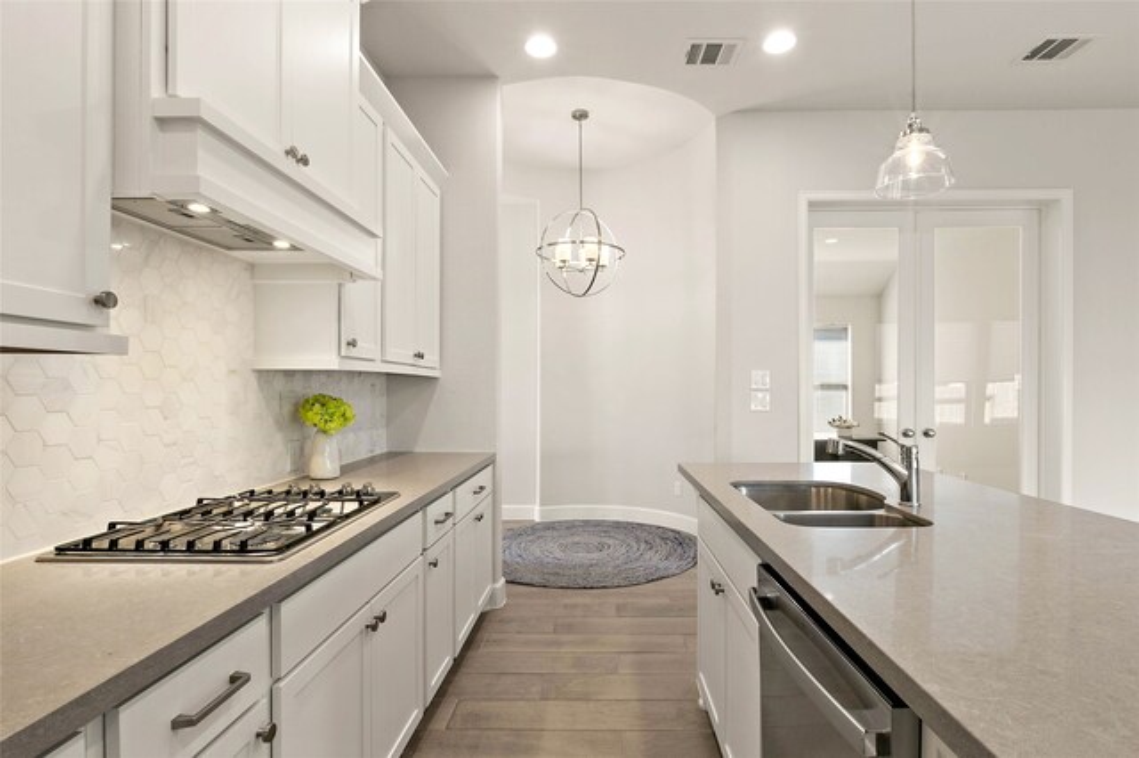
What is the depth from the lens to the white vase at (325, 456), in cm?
242.0
